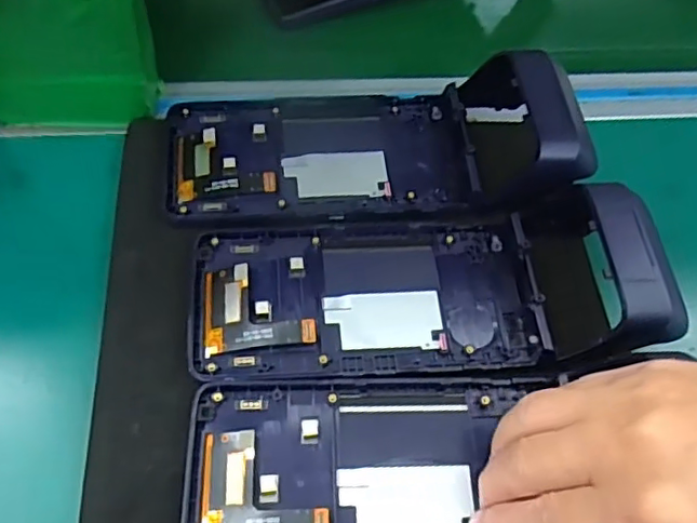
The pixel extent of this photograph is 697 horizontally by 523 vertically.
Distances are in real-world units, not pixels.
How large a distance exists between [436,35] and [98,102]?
25.1cm

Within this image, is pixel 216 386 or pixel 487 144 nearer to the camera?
pixel 216 386

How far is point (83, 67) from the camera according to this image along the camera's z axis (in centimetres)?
34.1

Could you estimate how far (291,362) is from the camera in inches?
11.67

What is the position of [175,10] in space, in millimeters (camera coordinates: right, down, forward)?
(-111, -162, 416)

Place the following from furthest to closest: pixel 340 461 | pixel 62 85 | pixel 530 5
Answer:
1. pixel 530 5
2. pixel 62 85
3. pixel 340 461

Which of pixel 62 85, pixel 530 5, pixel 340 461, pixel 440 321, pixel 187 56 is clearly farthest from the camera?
pixel 530 5

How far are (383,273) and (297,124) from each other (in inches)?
4.16

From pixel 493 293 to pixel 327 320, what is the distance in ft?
0.278

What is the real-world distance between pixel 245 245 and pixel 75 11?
0.453 feet

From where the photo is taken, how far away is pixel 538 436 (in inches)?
8.86

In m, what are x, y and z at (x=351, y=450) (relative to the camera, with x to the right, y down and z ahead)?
(0.001, 0.082, 0.281)

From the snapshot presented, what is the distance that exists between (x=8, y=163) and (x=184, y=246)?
131 millimetres

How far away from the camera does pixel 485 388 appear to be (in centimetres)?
29.6

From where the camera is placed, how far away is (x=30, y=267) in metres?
0.349

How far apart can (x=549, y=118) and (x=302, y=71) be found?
20.9cm

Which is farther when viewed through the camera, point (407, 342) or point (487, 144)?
point (487, 144)

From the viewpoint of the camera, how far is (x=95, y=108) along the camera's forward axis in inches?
14.29

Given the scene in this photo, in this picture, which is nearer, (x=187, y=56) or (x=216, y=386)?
(x=216, y=386)

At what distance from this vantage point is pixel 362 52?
1.573ft

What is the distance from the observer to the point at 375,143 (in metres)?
0.367

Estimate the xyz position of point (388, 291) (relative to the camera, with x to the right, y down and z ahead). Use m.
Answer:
(0.020, 0.015, 0.322)

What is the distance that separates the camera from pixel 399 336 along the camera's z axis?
1.005ft
